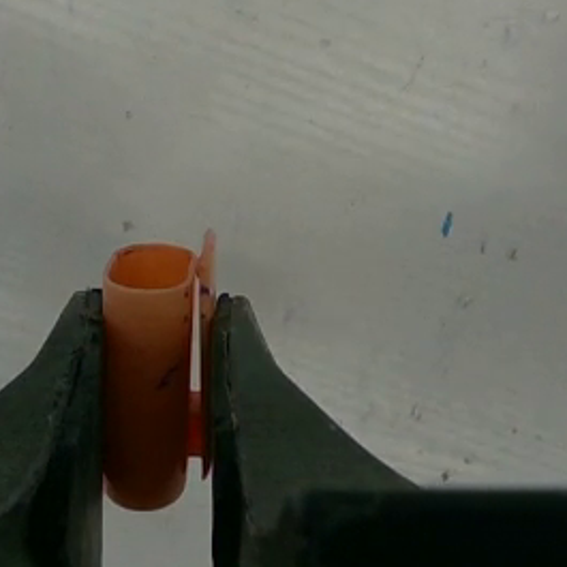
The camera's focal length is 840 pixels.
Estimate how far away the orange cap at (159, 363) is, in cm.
13.0
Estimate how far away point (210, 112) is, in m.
0.199
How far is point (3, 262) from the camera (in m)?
0.199
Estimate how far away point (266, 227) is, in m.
0.201
